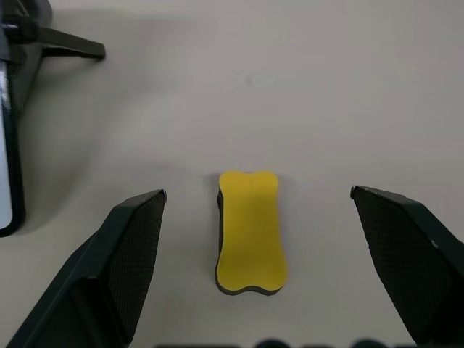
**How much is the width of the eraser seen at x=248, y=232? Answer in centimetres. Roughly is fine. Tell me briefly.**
Probably around 3 cm.

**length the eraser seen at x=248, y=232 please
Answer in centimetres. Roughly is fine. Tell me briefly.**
7 cm or so.

